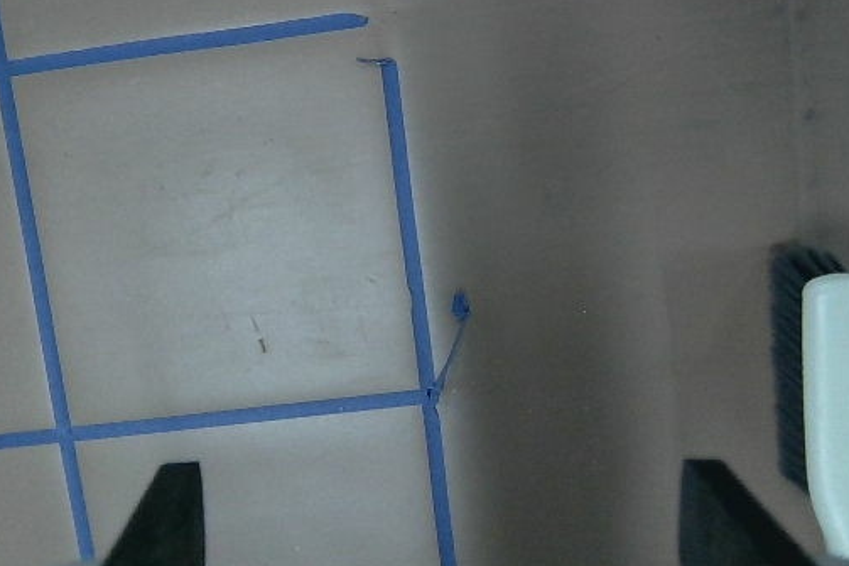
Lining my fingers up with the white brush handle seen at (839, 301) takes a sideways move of 23.1 cm to the right.
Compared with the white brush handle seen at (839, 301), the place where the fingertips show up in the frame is lower.
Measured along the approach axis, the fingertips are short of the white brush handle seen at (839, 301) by 26.4 cm.
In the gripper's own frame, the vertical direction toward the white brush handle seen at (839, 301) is down.
